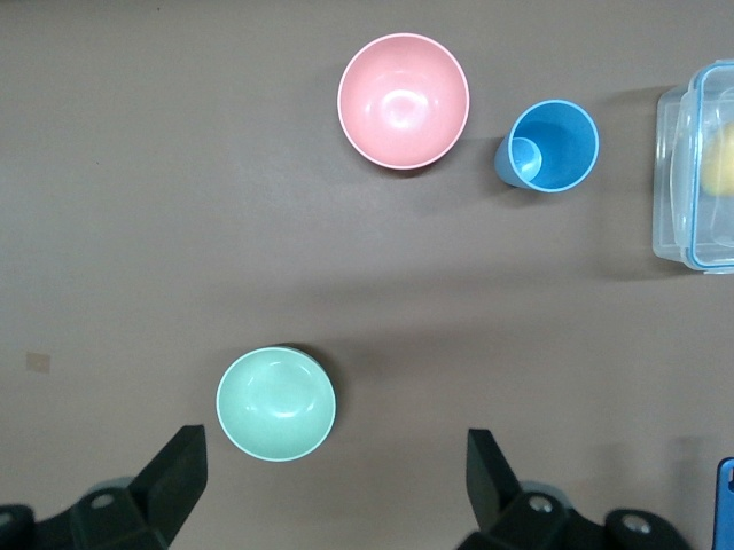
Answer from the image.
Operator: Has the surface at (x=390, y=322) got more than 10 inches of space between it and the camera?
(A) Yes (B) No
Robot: (A)
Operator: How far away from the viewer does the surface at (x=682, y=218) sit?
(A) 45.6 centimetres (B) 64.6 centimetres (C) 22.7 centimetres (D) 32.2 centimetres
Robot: (A)
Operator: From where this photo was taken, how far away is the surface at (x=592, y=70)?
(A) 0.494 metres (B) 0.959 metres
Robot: (A)
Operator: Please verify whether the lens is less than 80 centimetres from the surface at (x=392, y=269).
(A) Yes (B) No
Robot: (A)
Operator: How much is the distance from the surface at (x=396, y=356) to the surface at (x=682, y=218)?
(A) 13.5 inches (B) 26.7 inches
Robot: (A)
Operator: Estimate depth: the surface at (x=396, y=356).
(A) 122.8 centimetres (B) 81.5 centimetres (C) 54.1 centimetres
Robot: (C)
